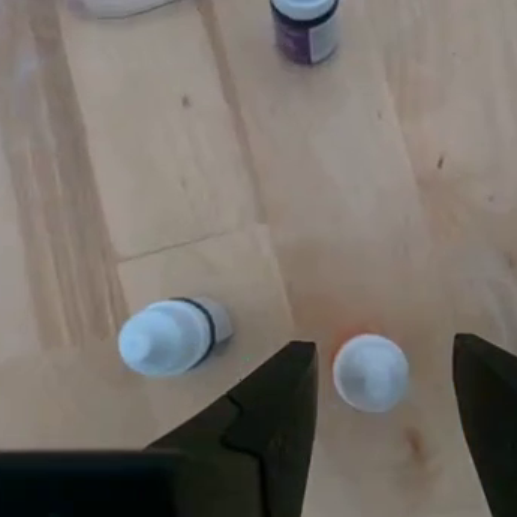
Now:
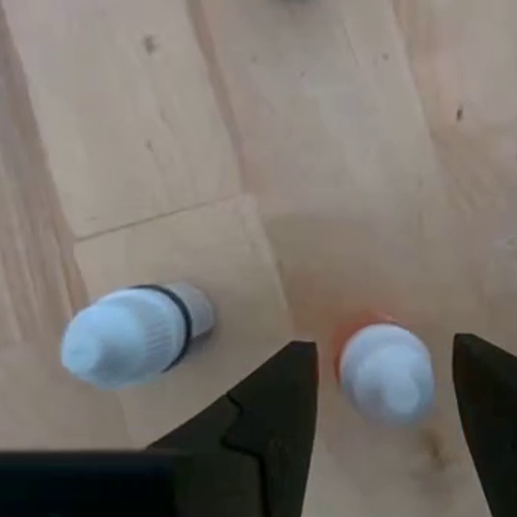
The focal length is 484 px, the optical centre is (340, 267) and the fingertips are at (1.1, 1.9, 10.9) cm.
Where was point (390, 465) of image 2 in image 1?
[375, 460]
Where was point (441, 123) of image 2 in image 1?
[425, 170]
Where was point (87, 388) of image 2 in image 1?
[127, 384]
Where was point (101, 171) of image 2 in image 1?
[142, 204]
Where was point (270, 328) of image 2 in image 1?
[277, 336]
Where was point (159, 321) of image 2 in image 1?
[191, 326]
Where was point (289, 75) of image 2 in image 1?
[300, 128]
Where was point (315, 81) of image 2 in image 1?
[321, 134]
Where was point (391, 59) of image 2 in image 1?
[385, 118]
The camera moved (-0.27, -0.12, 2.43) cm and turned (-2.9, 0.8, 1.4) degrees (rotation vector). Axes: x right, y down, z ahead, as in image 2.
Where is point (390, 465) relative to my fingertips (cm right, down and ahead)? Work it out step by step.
In image 1: (375, 460)
Lens distortion: small
With the camera's turn undone = (375, 460) rotated by (2.9, -0.8, -1.4) degrees = (372, 431)
Shift in y = 431 - 465 = -34 px
Pixels from centre = 431 - 267 = 164 px
Depth = (focal length * move down - pixels from centre * move ahead) / shift = (484 * (-0.12) - 164 * 2.43) / (-34) = (-58.08 - 398.52) / (-34) = -456.6 / (-34) = 13.4 cm
Right of the camera = (x - centre x) * depth / focal length = (390 - 340) * 13.4 / 484 = 1.4 cm
Down from the camera = (y - centre y) * depth / focal length = (465 - 267) * 13.4 / 484 = 5.5 cm
Offset = (right, down, depth) - fingertips = (1.4, 5.5, 13.4) - (1.1, 1.9, 10.9) = (0.3, 3.6, 2.5) cm
Between the fingers? no
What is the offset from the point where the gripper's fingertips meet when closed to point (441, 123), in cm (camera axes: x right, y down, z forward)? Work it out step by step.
In image 1: (425, 170)
Lens distortion: small
With the camera's turn undone = (425, 170) rotated by (2.9, -0.8, -1.4) degrees = (416, 142)
Shift in x = 416 - 441 = -25 px
Pixels from centre = 416 - 340 = 76 px
Depth = (focal length * move right - pixels from centre * move ahead) / shift = (484 * (-0.27) - 76 * 2.43) / (-25) = (-130.68 - 184.68) / (-25) = -315.36 / (-25) = 12.6 cm
Right of the camera = (x - centre x) * depth / focal length = (441 - 340) * 12.6 / 484 = 2.6 cm
Down from the camera = (y - centre y) * depth / focal length = (123 - 267) * 12.6 / 484 = -3.7 cm
Offset = (right, down, depth) - fingertips = (2.6, -3.7, 12.6) - (1.1, 1.9, 10.9) = (1.5, -5.6, 1.7) cm
Between the fingers? no
